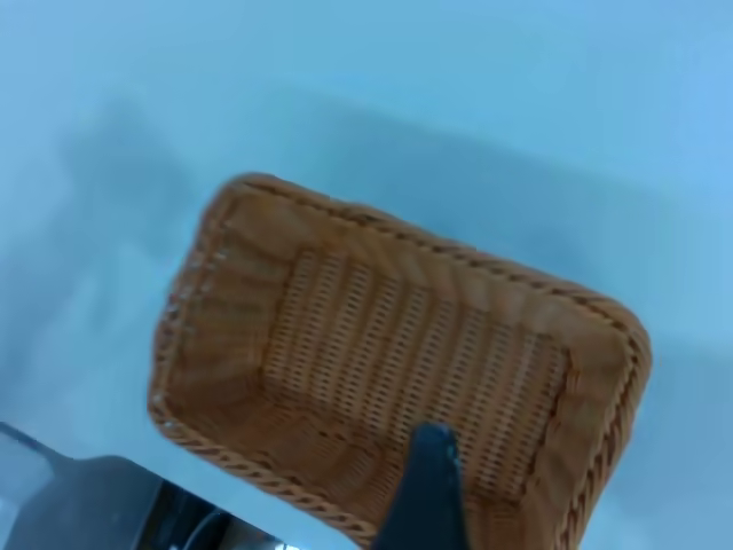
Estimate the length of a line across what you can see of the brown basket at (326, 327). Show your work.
Real span ≈ 31.8 cm
Edges: (168, 303), (612, 468)
Span in pixels = √((612 − 168)² + (468 − 303)²) = 474 px
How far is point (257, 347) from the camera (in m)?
0.599
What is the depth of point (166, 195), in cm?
69.2
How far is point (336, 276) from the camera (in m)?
0.594
